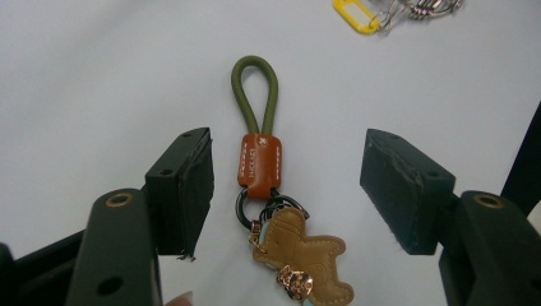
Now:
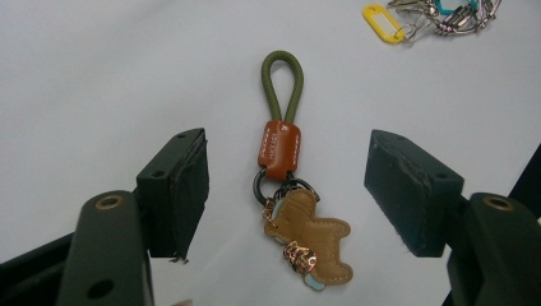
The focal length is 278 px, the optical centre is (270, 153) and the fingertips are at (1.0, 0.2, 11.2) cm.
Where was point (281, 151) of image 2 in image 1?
[262, 167]
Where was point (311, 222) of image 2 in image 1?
[303, 242]
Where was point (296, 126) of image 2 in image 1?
[275, 137]
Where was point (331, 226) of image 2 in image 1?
[324, 244]
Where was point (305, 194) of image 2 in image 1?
[292, 213]
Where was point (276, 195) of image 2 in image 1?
[262, 216]
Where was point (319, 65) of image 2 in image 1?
[293, 66]
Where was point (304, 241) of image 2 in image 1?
[297, 264]
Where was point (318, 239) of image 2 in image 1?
[312, 259]
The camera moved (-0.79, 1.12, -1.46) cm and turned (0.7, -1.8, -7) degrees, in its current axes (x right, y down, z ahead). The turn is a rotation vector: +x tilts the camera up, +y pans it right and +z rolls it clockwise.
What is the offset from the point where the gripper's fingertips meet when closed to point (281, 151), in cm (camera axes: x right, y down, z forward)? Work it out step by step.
Same point in image 1: (262, 167)
Lens distortion: small
Corrected for the turn = (262, 167) rotated by (-0.7, 1.8, 7) degrees = (269, 170)
Parallax in y = 170 − 151 = 19 px
Pixels from centre = 170 − 153 = 17 px
Depth = (focal length × move down − pixels from centre × move ahead) / parallax = (278 × 1.12 − 17 × (-1.46)) / 19 = (311.36 − (-24.82)) / 19 = 336.18 / 19 = 17.7 cm
Right of the camera = (x − centre x) × depth / focal length = (281 − 270) × 17.7 / 278 = 0.7 cm
Down from the camera = (y − centre y) × depth / focal length = (151 − 153) × 17.7 / 278 = -0.1 cm
From the fingertips = (right, down, depth) − fingertips = (0.7, -0.1, 17.7) − (1.0, 0.2, 11.2) = (-0.3, -0.3, 6.5) cm
Is that point where the fingertips would close? no
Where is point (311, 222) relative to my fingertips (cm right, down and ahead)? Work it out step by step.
Same point in image 1: (303, 242)
Lens distortion: small
Corrected for the turn = (303, 242) rotated by (-0.7, 1.8, 7) degrees = (301, 250)
Parallax in y = 250 − 222 = 28 px
Pixels from centre = 250 − 153 = 97 px
Depth = (focal length × move down − pixels from centre × move ahead) / parallax = (278 × 1.12 − 97 × (-1.46)) / 28 = (311.36 − (-141.62)) / 28 = 452.98 / 28 = 16.2 cm
Right of the camera = (x − centre x) × depth / focal length = (311 − 270) × 16.2 / 278 = 2.4 cm
Down from the camera = (y − centre y) × depth / focal length = (222 − 153) × 16.2 / 278 = 4.0 cm
From the fingertips = (right, down, depth) − fingertips = (2.4, 4.0, 16.2) − (1.0, 0.2, 11.2) = (1.4, 3.8, 5.0) cm
Is that point where the fingertips would close? no
